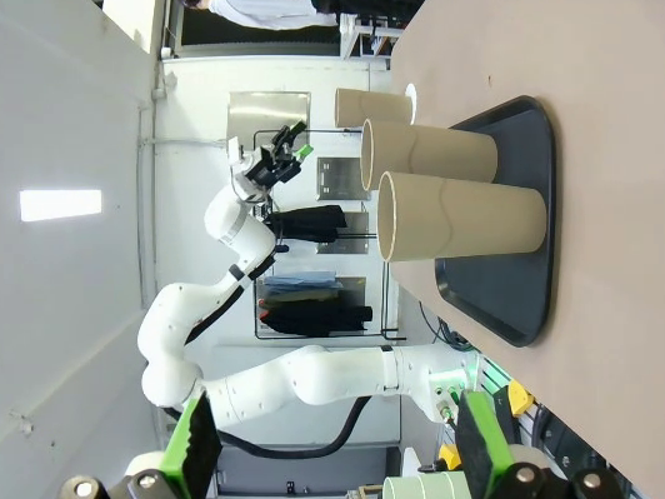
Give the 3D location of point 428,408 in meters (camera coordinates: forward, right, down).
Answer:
(0.964, 0.216, 0.355)

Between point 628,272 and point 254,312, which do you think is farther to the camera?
point 254,312

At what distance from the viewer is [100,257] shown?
10.096 ft

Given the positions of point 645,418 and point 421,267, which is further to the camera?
point 421,267

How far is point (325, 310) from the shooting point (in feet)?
13.033

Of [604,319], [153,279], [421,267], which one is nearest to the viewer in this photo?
[604,319]

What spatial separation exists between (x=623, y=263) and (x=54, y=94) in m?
2.998

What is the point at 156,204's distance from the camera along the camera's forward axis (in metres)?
4.183

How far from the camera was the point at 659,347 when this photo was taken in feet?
0.826

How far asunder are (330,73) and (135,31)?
76.95 inches

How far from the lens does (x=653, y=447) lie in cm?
24.1

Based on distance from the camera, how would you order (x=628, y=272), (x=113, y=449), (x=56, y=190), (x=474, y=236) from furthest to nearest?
(x=113, y=449)
(x=56, y=190)
(x=474, y=236)
(x=628, y=272)

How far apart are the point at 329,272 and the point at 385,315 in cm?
67.4

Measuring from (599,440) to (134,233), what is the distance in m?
4.006

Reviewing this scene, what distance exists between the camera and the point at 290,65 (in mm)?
4211

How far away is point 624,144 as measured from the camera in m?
0.291

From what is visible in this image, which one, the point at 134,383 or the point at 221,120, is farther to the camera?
the point at 221,120

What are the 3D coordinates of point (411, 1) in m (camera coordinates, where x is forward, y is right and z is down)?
(2.148, 0.419, -1.320)

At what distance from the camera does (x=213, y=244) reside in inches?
166.30

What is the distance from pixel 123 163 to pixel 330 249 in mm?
2020

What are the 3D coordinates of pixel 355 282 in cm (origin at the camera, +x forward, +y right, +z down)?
(420.8, 21.5, 30.1)

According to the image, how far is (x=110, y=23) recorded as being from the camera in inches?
119.54

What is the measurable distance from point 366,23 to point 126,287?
2.806 metres
